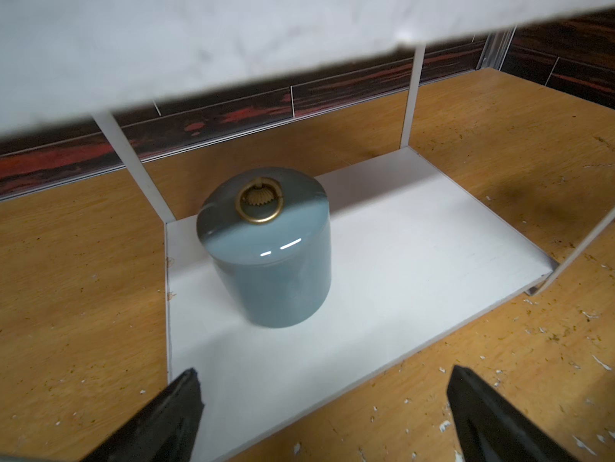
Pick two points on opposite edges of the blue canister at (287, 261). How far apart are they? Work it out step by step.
Physical span: about 9.7 cm
Opposite edges: (239, 174), (315, 311)
Apparent span = sqrt((315 - 239)^2 + (311 - 174)^2) = 157 px
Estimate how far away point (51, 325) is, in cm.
22.9
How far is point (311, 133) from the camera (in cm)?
42.2
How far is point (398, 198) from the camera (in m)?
0.261
